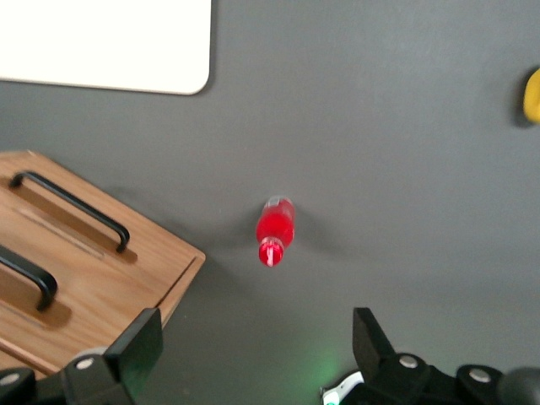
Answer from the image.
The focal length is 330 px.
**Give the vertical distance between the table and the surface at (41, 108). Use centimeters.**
0.0 cm.

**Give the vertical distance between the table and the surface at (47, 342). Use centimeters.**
29.3 cm.

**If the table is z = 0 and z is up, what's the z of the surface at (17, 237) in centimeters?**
19.9 cm.

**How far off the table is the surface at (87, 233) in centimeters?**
12.9 cm.

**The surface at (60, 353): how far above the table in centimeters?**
29.7 cm.

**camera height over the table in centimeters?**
52.3 cm.

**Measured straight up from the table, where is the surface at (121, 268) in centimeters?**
15.9 cm.

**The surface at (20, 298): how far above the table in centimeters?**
26.6 cm.

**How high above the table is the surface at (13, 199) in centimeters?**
14.3 cm.

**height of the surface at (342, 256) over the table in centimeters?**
0.0 cm.

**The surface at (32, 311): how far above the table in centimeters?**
27.2 cm.

